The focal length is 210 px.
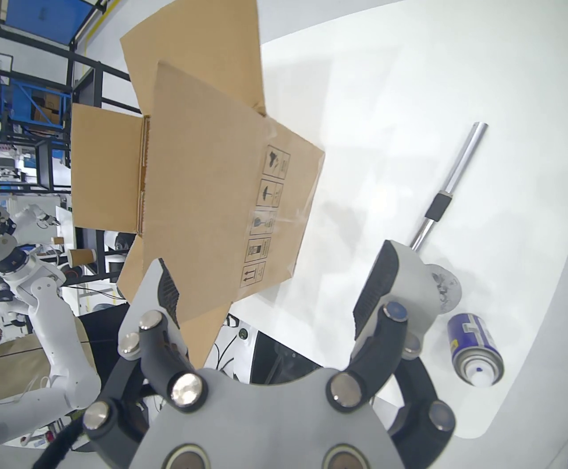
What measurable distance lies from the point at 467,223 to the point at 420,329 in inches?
10.51

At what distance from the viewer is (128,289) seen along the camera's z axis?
1.387ft

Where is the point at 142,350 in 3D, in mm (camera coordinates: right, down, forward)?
(-48, 41, 74)

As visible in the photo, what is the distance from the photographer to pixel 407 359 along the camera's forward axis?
3.10 inches

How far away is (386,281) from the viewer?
0.086 m

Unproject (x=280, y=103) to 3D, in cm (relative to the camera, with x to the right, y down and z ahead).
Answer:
(0.5, -24.8, 40.3)

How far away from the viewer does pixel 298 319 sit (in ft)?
1.382

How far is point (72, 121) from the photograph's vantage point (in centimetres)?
34.7

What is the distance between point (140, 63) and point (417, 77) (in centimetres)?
40.5

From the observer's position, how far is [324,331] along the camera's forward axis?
39.2 cm

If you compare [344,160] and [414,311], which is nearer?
[414,311]

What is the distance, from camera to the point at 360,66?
1.038 ft

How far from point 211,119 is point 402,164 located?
0.263 m

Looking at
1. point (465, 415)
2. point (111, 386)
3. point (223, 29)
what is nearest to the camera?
point (111, 386)

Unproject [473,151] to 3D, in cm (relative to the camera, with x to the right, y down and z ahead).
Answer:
(24.2, -10.2, 24.7)

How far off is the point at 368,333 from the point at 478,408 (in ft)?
1.223

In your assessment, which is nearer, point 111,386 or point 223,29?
point 111,386

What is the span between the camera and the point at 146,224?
0.550 feet

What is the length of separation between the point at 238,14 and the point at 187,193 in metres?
0.179

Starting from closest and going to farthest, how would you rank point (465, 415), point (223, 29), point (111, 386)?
point (111, 386) → point (223, 29) → point (465, 415)

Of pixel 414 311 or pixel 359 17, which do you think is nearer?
pixel 414 311

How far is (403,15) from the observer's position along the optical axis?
0.273 meters
